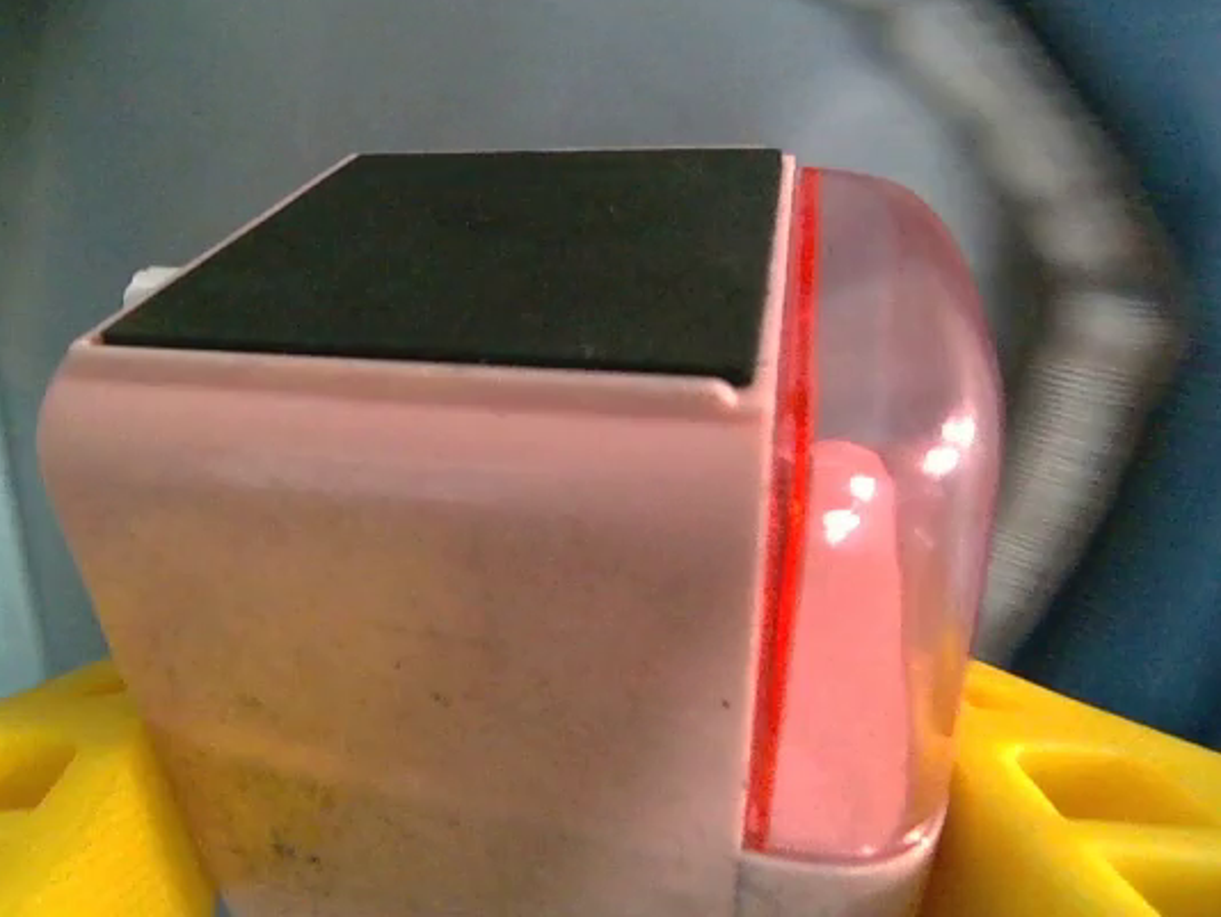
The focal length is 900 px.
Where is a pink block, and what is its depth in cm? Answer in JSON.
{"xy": [444, 597], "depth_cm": 5.4}
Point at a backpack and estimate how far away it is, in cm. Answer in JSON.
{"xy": [1176, 277], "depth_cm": 11.4}
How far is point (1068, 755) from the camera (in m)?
0.067
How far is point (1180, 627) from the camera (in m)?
0.117
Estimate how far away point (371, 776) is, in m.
0.062
